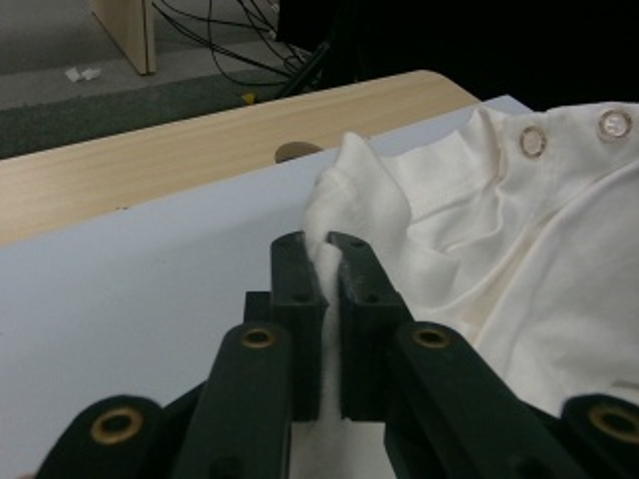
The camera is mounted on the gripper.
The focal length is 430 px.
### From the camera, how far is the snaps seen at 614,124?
18.5 centimeters

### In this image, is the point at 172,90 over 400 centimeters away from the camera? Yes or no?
No

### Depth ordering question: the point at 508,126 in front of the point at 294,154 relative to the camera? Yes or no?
Yes

